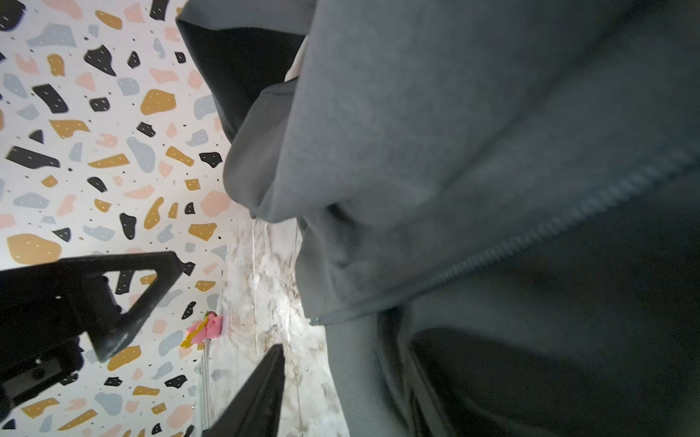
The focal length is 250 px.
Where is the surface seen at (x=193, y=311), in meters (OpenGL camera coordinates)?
(-0.352, -0.208, -0.570)

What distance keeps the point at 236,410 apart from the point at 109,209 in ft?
1.930

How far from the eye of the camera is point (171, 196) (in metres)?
0.511

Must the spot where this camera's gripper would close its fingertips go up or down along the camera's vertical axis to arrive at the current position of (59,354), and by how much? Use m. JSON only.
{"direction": "down", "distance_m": 0.029}

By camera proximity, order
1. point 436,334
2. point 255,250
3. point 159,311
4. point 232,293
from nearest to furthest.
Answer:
point 436,334 → point 255,250 → point 232,293 → point 159,311

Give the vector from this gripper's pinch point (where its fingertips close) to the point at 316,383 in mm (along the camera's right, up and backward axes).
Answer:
(-17, -50, -62)

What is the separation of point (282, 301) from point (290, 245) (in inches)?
1.88

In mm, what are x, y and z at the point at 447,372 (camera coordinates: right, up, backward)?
(33, -48, -80)

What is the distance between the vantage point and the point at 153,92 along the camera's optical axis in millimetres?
467

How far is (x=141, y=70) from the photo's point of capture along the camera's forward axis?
453mm

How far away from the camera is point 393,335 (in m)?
0.103

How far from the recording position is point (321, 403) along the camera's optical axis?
149 mm

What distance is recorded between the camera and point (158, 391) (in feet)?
1.854

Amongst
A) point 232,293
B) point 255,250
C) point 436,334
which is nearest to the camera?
point 436,334

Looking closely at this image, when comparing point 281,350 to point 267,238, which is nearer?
point 281,350

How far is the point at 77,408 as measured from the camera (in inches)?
19.61

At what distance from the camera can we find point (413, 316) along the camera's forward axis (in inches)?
3.68

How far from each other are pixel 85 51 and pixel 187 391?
2.262 ft

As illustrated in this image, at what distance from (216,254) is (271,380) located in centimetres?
56.9

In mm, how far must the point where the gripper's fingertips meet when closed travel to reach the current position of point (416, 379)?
29

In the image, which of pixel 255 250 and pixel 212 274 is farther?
pixel 212 274

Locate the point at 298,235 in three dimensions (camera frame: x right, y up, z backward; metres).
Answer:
(-0.041, -0.016, -0.212)

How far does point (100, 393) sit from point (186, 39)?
2.314 feet

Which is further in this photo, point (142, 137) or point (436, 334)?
point (142, 137)

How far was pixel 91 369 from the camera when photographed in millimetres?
499

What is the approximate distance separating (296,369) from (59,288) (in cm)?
15.8

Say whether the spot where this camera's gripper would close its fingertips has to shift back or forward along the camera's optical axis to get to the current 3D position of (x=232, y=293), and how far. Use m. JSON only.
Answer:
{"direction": "forward", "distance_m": 0.310}
